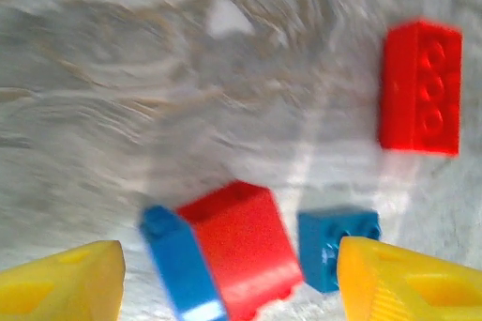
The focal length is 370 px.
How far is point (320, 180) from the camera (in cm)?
17.8
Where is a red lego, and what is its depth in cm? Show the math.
Pixel: (234, 221)
Opposite edges: (218, 190), (271, 300)
Apparent size = √((271 - 218)² + (300 - 190)²) = 122 px
Physical size ≈ 4.6 cm
Depth = focal length × physical size / apparent size = 370 × 4.6 / 122 = 14.0 cm
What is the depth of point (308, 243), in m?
0.165
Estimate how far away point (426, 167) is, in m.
0.203
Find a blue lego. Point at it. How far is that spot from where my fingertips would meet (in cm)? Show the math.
Where the fingertips would meet: pixel (229, 259), depth ≈ 9.3 cm
Blue lego: pixel (183, 269), depth ≈ 12.1 cm
Ahead = object depth - fingertip depth = 12.1 - 9.3 = 2.8 cm
Right of the fingertips ≈ -1.5 cm
Down from the fingertips ≈ 1.4 cm
Total distance = √(ahead² + right² + down²) = √(2.8² + (-1.5)² + 1.4²) = 3.5 cm
